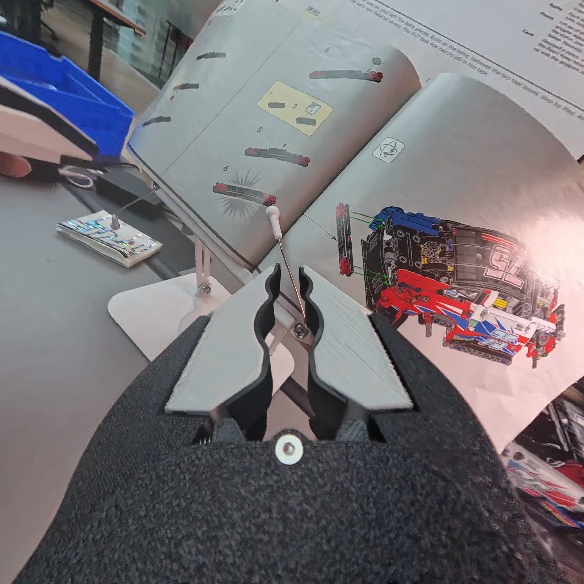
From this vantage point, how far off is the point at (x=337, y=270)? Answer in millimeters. 172 millimeters
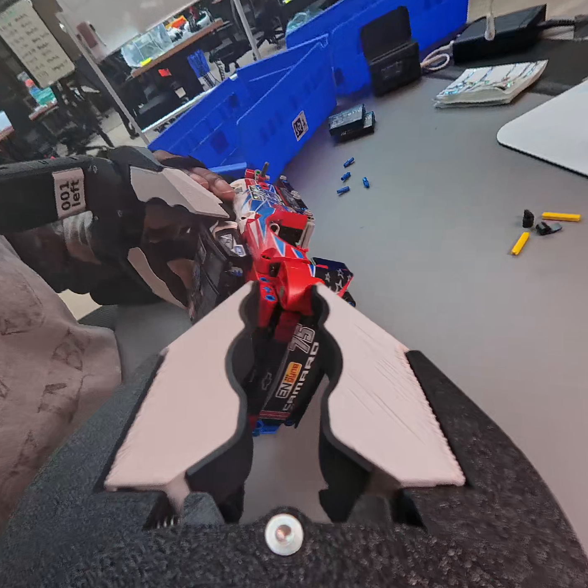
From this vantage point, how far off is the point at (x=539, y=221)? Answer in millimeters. 282 millimeters
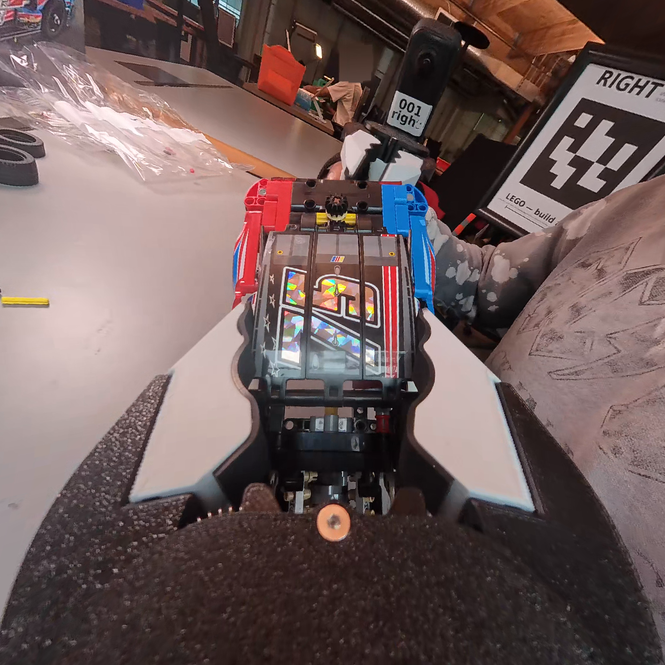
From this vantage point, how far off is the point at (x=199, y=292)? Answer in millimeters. 297 millimeters
